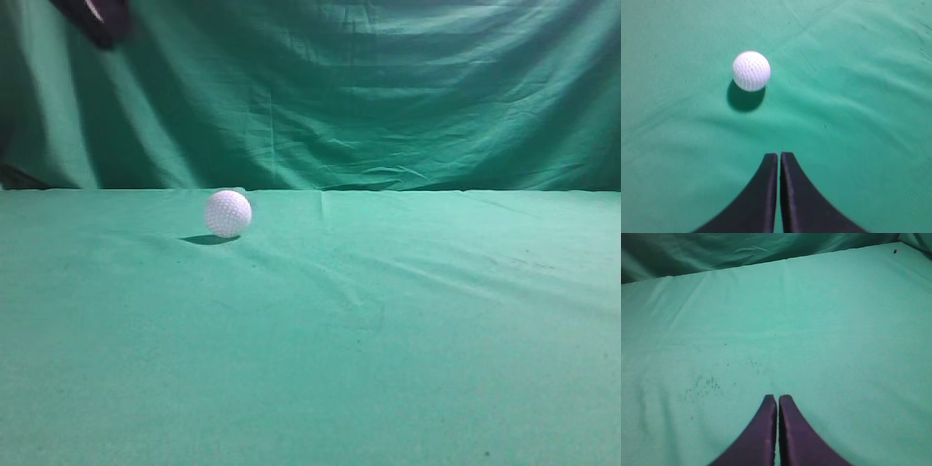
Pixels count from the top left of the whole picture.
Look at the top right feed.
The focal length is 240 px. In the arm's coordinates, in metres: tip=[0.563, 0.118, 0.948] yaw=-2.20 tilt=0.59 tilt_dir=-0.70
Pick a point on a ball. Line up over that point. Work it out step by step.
Ball: pixel (751, 70)
Where the gripper would land: (772, 166)
Offset right in the picture ≈ -0.023 m
Offset up in the picture ≈ 0.090 m
Picture right, in the arm's axes = (cos(yaw), sin(yaw)) = (cos(-2.20), sin(-2.20)) = (-0.589, -0.808)
Picture up, in the arm's axes = (-sin(yaw), cos(yaw)) = (0.808, -0.589)
Move = offset right × picture right + offset up × picture up = -0.023 × (-0.589, -0.808) + 0.090 × (0.808, -0.589) = (0.086, -0.034) m
New position = tip + move = (0.563, 0.118) + (0.086, -0.034) = (0.649, 0.084) m
Distance to move = √(0.086² + (-0.034)²) = 0.092 m
Lined up before the move (within 0.02 m)? 0.092 ≥ 0.02, so no
